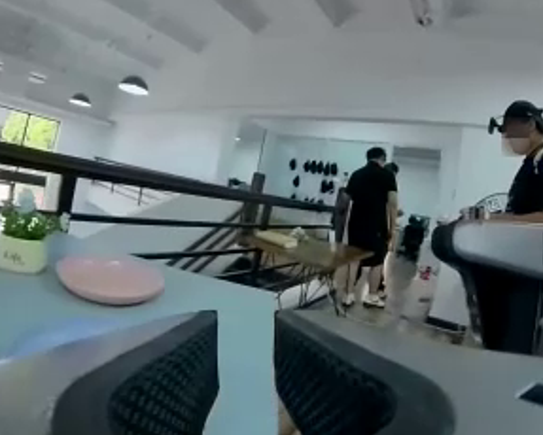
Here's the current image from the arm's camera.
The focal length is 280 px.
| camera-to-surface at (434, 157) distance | 4.7 metres |
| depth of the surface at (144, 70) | 5.6 metres |
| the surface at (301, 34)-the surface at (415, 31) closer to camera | The surface at (415, 31) |
